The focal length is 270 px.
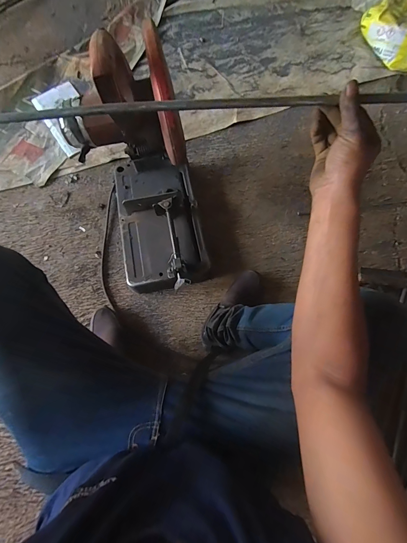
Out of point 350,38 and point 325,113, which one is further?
point 350,38

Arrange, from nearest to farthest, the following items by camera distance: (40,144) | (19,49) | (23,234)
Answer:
(23,234) → (40,144) → (19,49)

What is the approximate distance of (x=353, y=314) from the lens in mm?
326

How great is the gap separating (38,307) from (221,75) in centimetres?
118.0

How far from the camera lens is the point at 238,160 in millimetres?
1015

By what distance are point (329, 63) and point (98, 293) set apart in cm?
130.2

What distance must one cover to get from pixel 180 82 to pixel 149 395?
122.0cm

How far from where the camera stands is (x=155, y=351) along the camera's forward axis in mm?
747

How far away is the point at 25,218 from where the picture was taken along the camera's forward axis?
0.978m

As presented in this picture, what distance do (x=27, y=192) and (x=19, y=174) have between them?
0.085 metres

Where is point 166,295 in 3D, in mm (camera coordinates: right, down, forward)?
(-115, 77, 860)

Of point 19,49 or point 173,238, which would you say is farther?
point 19,49

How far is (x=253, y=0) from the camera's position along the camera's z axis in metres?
1.252

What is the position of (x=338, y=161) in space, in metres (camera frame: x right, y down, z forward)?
(0.164, -0.133, 0.332)

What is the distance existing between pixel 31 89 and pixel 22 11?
42.7 cm

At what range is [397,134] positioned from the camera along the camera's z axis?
1.012 meters

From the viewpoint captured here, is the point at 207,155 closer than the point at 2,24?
Yes

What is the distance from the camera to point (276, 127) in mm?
1055

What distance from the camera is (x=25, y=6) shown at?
1248 millimetres

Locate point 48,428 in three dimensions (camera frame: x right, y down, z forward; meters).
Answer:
(-0.241, 0.245, 0.425)

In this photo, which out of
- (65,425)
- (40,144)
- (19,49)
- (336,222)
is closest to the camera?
(336,222)

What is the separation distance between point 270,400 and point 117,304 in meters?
0.598

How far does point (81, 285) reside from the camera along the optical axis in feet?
2.903
